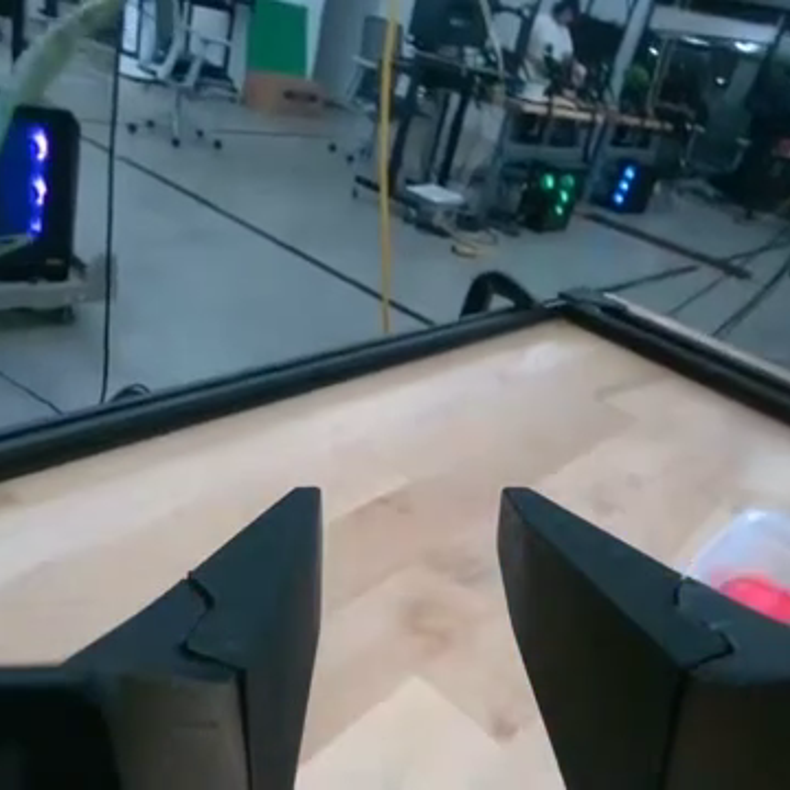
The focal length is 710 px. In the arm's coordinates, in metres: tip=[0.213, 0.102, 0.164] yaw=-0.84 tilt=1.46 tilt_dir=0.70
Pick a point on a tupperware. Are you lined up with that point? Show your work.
Tupperware: pixel (742, 547)
Where the gripper would land if it went straight down: below the image
Offset right in the image ≈ 0.245 m
Offset up in the image ≈ 0.227 m
Image right, in the arm's axes = (cos(yaw), sin(yaw)) = (cos(-0.84), sin(-0.84)) = (0.667, -0.745)
Image up, in the arm's axes = (-sin(yaw), cos(yaw)) = (0.745, 0.667)
Move = offset right × image right + offset up × image up = 0.245 × (0.667, -0.745) + 0.227 × (0.745, 0.667) = (0.333, -0.031) m
New position = tip + move = (0.213, 0.102) + (0.333, -0.031) = (0.546, 0.071) m
Distance to move = √(0.333² + (-0.031)²) = 0.334 m
Lined up (within 0.02 m)? 0.334 ≥ 0.02, so no
